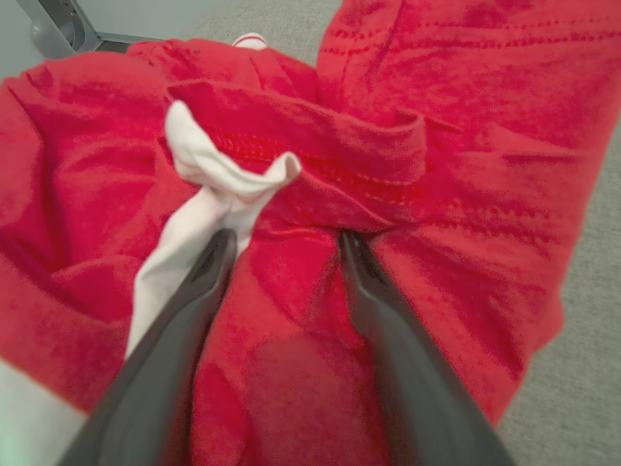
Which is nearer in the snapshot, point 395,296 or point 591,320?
point 395,296

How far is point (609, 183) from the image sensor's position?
0.472 feet

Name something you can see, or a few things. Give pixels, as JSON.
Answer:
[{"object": "garment", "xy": [447, 162]}]

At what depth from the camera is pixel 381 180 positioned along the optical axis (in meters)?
0.097

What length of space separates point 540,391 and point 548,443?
0.015 m

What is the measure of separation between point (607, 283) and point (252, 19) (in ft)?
0.792

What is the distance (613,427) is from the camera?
107 millimetres

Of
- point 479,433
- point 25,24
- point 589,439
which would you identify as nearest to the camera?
point 479,433

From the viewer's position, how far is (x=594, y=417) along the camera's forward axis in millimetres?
108

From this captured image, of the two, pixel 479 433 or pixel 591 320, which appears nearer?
pixel 479 433

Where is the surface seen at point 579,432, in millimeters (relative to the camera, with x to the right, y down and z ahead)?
(87, 64, 107)

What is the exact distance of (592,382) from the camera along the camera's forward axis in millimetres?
113

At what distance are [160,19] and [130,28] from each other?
9.0 centimetres

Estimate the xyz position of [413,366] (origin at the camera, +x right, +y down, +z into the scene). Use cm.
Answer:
(2.1, 2.8, 6.9)

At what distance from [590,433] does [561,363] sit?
0.022 m

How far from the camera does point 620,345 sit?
0.117 m

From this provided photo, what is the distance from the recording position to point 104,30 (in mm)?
614

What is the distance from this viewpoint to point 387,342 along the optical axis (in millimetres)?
75
